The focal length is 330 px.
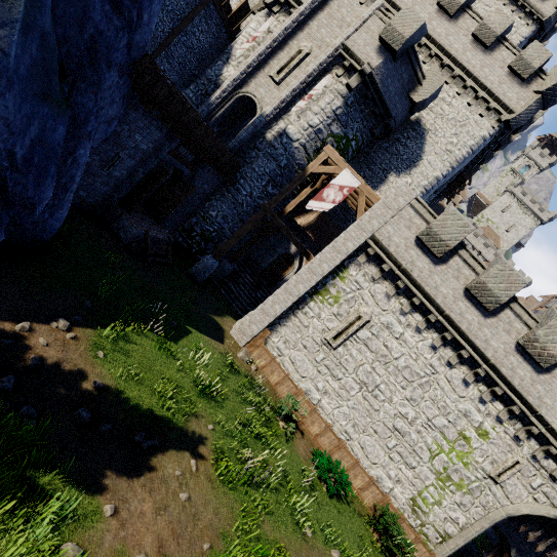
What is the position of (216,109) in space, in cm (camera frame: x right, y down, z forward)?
(-358, -989, 1917)

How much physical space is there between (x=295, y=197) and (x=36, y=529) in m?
18.3

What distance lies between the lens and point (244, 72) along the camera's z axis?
18547 millimetres

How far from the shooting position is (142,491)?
682cm

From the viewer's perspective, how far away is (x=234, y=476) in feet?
30.8

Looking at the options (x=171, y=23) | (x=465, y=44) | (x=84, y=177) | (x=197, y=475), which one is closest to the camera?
(x=197, y=475)

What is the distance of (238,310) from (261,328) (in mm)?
4117

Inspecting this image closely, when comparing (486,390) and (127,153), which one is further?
(486,390)

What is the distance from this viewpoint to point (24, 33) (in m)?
5.57

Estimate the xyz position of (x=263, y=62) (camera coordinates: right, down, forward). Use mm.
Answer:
(-866, -12449, 18810)

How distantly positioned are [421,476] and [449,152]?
18326 mm

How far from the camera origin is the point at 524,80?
1927 cm

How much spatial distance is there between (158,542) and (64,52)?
1042cm

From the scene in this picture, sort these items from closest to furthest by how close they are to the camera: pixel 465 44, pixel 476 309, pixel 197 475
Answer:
pixel 197 475
pixel 476 309
pixel 465 44

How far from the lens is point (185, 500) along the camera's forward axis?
7.48 m

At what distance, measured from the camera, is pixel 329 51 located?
17518mm

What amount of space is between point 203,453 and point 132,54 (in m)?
11.4

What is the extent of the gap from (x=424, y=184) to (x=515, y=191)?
69.8 m

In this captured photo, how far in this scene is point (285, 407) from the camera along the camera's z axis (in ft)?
45.2

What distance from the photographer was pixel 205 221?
19356 millimetres

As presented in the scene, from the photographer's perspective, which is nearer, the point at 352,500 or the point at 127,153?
the point at 127,153

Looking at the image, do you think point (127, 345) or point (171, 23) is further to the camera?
point (171, 23)

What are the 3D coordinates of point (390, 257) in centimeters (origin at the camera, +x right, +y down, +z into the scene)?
(509, -93, 1483)
